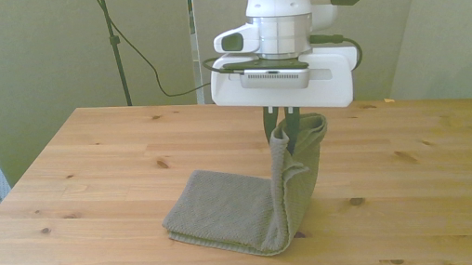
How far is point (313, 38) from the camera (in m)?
0.477
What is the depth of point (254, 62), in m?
0.494
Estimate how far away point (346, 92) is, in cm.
48.1
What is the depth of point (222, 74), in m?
0.513
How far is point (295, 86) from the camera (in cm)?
49.4
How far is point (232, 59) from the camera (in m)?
0.491
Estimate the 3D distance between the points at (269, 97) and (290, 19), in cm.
11.2
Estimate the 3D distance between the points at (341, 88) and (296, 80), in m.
0.060
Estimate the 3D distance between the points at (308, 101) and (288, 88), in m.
0.034
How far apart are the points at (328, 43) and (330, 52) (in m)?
0.020
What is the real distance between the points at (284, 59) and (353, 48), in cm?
9.2
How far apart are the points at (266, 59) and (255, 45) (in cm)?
2.6
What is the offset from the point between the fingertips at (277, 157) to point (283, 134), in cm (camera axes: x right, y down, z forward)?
0.6, -3.7, -2.9
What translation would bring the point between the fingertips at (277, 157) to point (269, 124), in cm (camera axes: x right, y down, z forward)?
-1.4, -5.2, -3.0
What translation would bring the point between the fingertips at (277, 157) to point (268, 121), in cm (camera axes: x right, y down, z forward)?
-1.6, -5.6, -3.2
